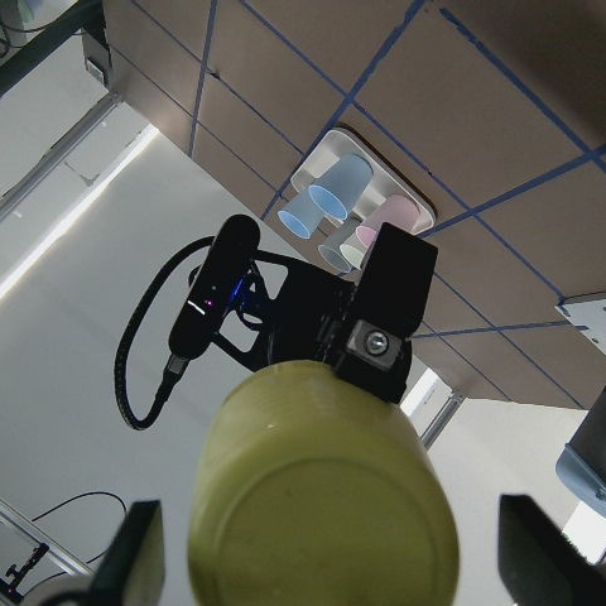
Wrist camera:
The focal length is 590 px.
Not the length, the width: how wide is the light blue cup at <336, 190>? Approximately 6.3 cm.
